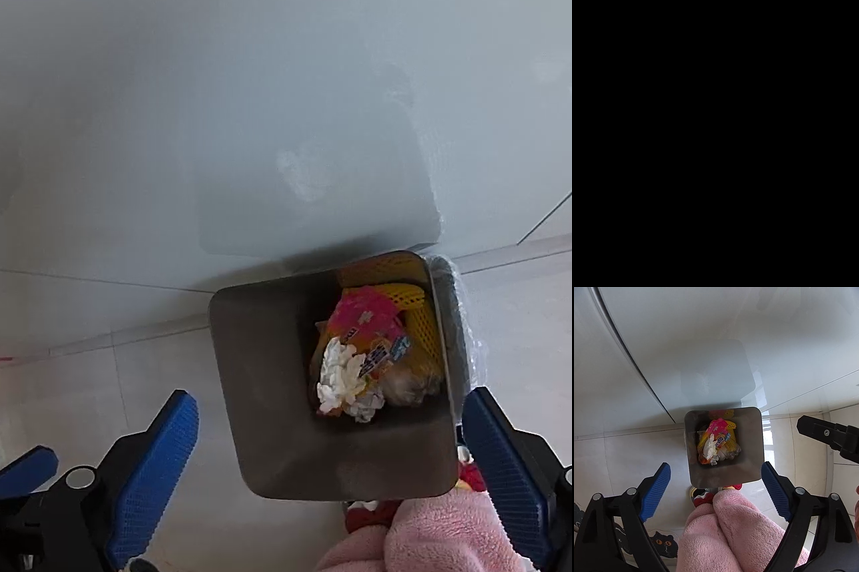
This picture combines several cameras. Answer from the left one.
Which one is closer up, the point at (333, 155) or the point at (337, 258)?
A: the point at (333, 155)
B: the point at (337, 258)
Answer: A
How far off is the bin at (260, 386) from whoever took this picture?
A: 0.630 m
B: 0.965 m
C: 0.268 m
D: 0.411 m
Answer: D
Give the depth of the point at (437, 40) relative to the camera.
A: 0.046 m
B: 0.023 m
C: 0.091 m
Answer: C
Depth reading at the point at (164, 29)?
A: 0.076 m
B: 0.044 m
Answer: A
Please report the distance between the lens and the point at (142, 170).
A: 0.144 m
B: 0.077 m
C: 0.271 m
D: 0.041 m
Answer: A
